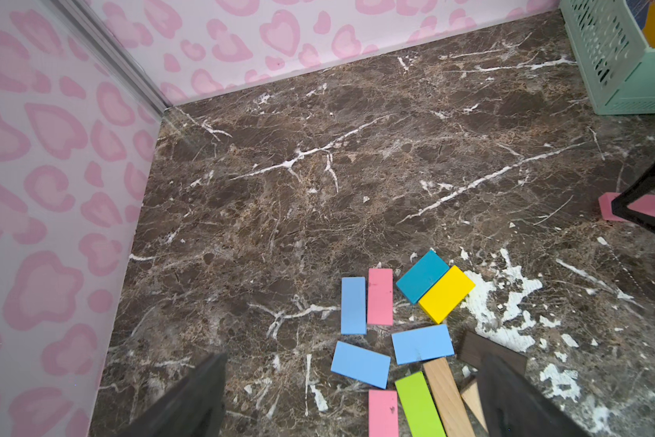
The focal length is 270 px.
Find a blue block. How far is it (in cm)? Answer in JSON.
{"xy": [358, 363], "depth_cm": 28.3}
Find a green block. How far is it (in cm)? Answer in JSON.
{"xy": [427, 429], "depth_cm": 25.1}
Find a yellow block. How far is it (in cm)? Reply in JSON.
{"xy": [456, 285], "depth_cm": 30.1}
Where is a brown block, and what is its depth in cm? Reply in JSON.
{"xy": [458, 429], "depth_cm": 24.8}
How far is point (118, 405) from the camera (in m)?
0.317
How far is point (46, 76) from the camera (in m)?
0.379
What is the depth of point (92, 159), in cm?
42.5
